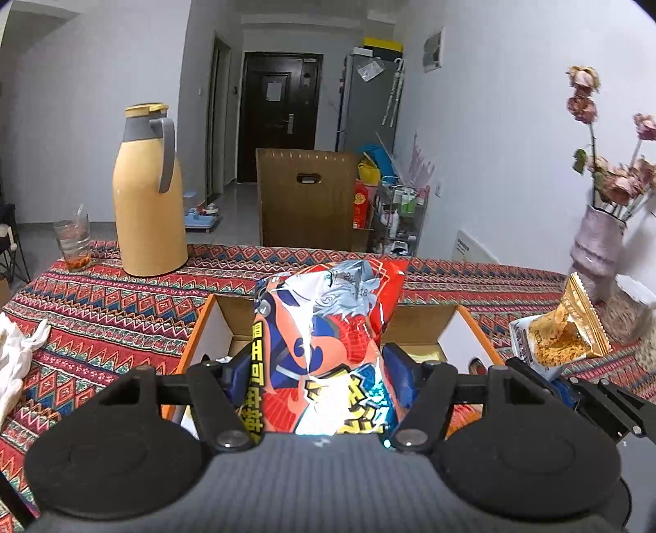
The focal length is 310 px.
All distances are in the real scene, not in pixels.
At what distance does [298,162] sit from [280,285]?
105.6 centimetres

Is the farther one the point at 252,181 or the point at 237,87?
the point at 252,181

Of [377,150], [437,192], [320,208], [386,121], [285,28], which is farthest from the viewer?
[285,28]

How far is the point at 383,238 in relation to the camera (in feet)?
7.170

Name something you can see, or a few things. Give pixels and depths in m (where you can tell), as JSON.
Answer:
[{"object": "glass", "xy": [76, 242]}, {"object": "white cloth", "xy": [17, 361]}, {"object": "open orange cardboard box", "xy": [203, 324], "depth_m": 0.312}, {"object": "tan thermos jug", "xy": [146, 197], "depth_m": 0.447}, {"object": "chair", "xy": [306, 197], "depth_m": 1.140}]

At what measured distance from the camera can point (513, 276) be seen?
0.665 meters

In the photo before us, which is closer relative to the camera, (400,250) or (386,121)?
(400,250)

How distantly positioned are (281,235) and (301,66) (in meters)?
4.063

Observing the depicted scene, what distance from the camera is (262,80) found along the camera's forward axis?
13.000 ft

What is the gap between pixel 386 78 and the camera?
8.271ft

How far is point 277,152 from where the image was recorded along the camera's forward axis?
3.548 feet

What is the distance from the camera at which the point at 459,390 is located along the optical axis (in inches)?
3.54

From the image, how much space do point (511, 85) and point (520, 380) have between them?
1.475 m

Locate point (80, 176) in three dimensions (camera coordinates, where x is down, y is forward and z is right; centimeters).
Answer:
(-99.4, 228.4, -247.5)

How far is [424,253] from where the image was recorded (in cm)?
202.6

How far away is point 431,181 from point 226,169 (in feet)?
10.518

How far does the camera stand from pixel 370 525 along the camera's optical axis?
0.036m

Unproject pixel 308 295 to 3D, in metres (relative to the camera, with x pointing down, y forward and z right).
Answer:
(0.011, 0.150, -0.008)
